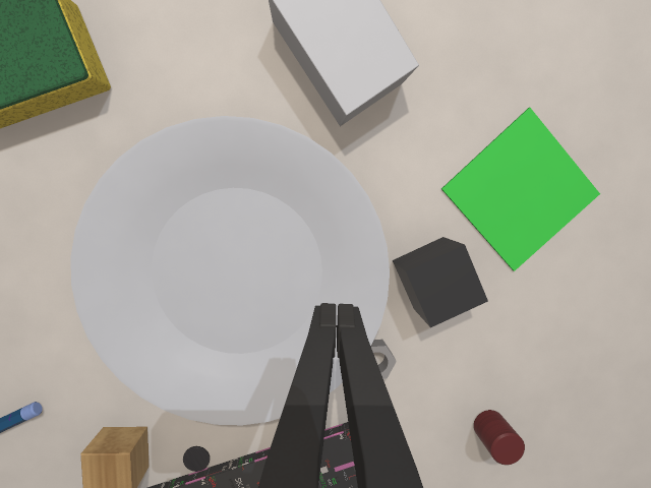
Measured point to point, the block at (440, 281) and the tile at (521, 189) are 10.1cm apart.
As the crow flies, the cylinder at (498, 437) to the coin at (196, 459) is 22.9cm.
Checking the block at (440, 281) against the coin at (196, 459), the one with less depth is the block.
